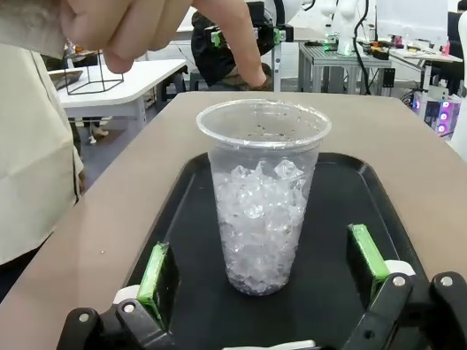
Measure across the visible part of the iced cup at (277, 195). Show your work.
Physical span: about 13.8 cm
Opposite edges: (259, 100), (291, 265)
Span in pixels = sqrt((291 - 259)^2 + (265 - 100)^2) = 168 px
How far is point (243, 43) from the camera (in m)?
0.18
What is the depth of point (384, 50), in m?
2.26
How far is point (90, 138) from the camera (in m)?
2.70
